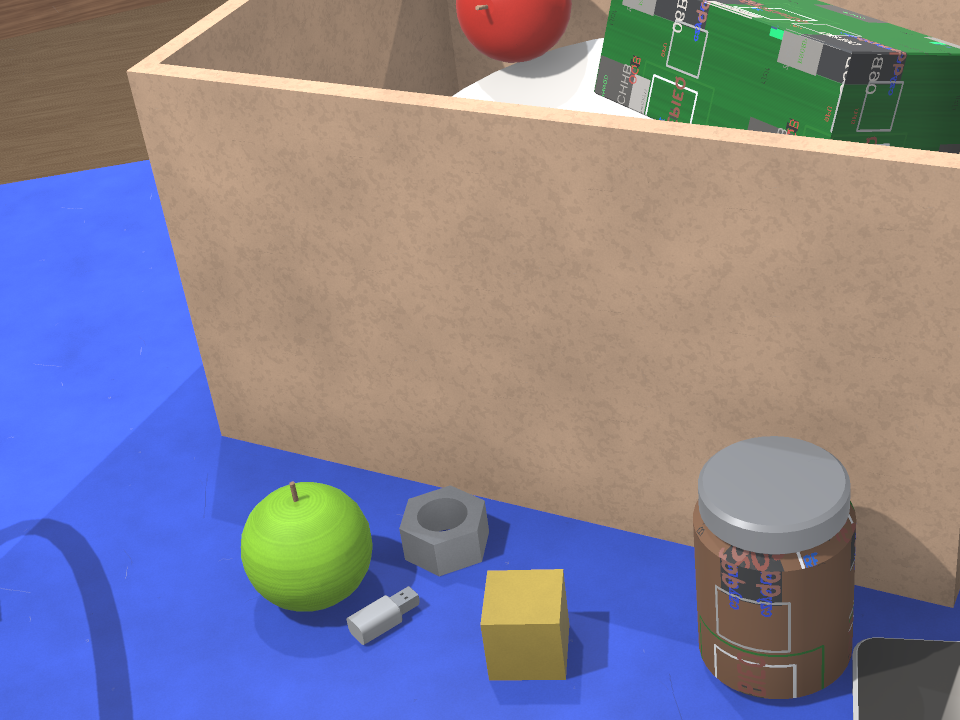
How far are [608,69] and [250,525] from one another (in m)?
0.283

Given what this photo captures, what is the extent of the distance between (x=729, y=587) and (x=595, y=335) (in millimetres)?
135

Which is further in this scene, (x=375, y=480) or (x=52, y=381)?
(x=52, y=381)

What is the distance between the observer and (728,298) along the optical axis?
0.657 meters

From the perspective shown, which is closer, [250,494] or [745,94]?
[745,94]

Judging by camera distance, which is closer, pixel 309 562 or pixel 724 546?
pixel 724 546

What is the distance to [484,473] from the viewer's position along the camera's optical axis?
786mm

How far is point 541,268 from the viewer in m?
0.694

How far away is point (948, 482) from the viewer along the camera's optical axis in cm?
65.8

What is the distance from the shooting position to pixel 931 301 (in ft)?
2.011

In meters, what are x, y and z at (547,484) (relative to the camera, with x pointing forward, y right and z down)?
(0.770, 0.033, 0.062)

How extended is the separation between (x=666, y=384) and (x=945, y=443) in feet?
0.405

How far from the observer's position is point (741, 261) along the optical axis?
0.643 m

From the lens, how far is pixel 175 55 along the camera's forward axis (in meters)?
0.756

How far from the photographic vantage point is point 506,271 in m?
0.704

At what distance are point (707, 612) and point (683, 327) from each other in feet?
0.402

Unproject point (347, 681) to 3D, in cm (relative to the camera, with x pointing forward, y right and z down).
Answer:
(70.1, -6.0, 14.5)
